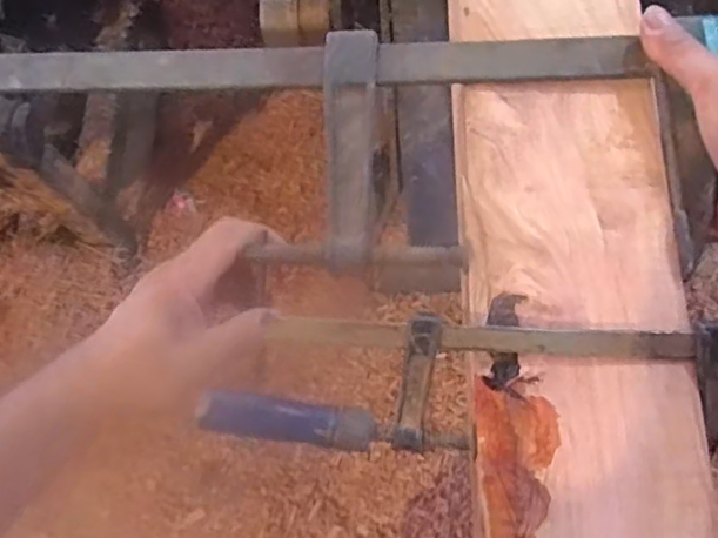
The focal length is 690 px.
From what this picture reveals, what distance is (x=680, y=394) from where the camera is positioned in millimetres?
367

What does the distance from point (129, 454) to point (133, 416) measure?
0.264ft

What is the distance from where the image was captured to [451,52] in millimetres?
440

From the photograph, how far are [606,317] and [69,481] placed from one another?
1293 millimetres

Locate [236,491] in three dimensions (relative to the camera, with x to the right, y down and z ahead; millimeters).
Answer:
(-241, 443, 1384)

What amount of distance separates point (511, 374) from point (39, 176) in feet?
3.283

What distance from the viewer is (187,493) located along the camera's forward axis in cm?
139.5

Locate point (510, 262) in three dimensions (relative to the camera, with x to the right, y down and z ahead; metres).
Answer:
(0.089, -0.004, 0.398)

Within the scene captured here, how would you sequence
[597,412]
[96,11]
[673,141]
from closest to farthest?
1. [597,412]
2. [673,141]
3. [96,11]

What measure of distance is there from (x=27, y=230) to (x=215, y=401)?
1.237 metres

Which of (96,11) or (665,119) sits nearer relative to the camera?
(665,119)

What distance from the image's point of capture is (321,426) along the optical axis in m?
0.371

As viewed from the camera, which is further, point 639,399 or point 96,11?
point 96,11

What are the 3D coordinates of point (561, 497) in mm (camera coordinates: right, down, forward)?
(106, 120, 355)

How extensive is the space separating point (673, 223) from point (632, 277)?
0.135ft

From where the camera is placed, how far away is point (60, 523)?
1.386 m

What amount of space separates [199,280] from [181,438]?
1094 mm

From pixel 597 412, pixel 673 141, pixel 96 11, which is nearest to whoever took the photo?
pixel 597 412

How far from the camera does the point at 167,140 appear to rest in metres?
1.620

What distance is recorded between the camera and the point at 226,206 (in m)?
1.481

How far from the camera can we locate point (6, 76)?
1.579 feet

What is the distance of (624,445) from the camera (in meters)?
0.361
